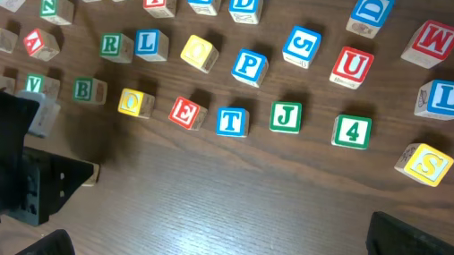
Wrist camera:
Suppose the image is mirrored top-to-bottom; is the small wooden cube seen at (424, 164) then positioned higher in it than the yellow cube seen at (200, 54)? yes
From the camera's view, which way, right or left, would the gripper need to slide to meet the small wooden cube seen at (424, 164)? right
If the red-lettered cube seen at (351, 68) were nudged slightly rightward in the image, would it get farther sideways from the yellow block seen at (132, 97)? yes
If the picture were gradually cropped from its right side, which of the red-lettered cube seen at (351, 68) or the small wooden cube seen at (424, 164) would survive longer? the red-lettered cube
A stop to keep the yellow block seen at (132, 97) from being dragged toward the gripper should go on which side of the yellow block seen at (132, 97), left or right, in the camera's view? right
